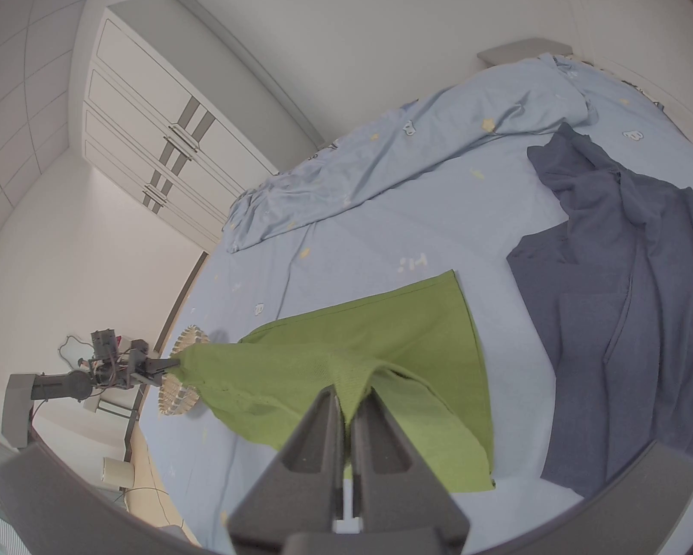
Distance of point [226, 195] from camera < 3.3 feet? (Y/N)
N
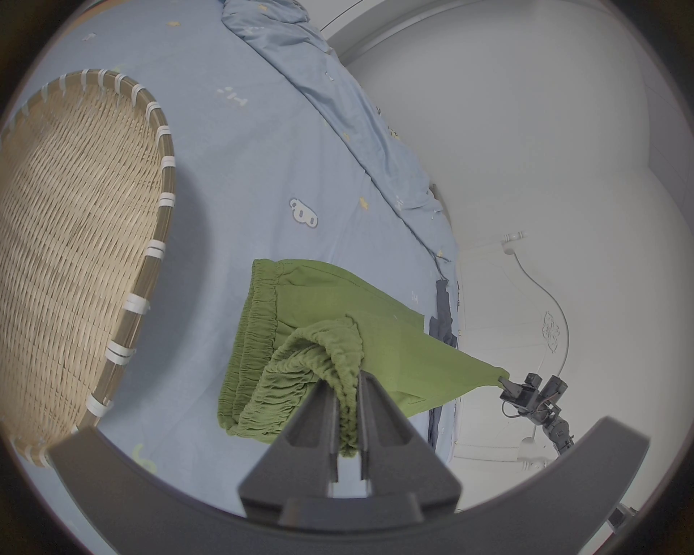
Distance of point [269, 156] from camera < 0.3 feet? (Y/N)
N
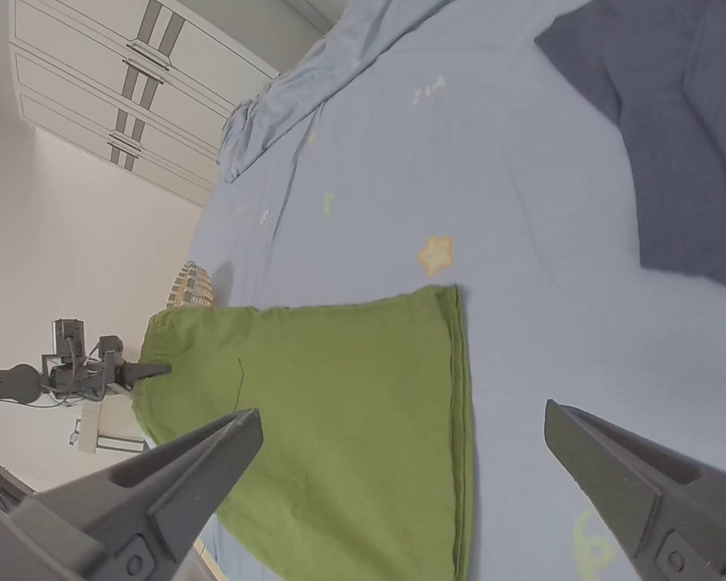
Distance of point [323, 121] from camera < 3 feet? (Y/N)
Y
